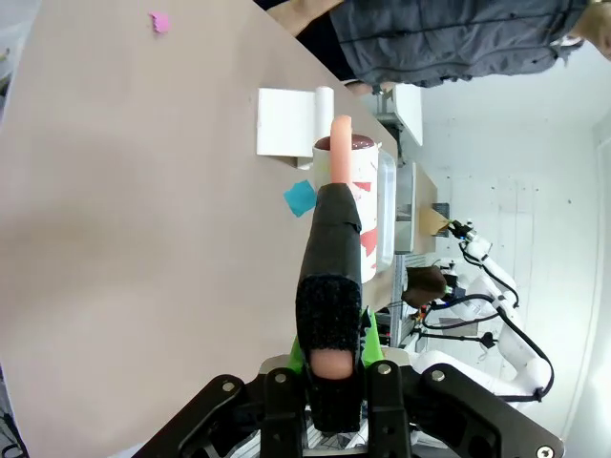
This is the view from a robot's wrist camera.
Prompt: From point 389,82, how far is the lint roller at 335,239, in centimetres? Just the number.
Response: 93.3

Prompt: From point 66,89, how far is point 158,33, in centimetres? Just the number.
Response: 13.3

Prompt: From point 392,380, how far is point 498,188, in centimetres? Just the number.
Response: 414.6

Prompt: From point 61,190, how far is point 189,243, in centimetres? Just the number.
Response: 16.7

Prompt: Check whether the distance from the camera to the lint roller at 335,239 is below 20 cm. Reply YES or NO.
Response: YES

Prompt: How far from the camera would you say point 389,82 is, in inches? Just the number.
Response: 35.3

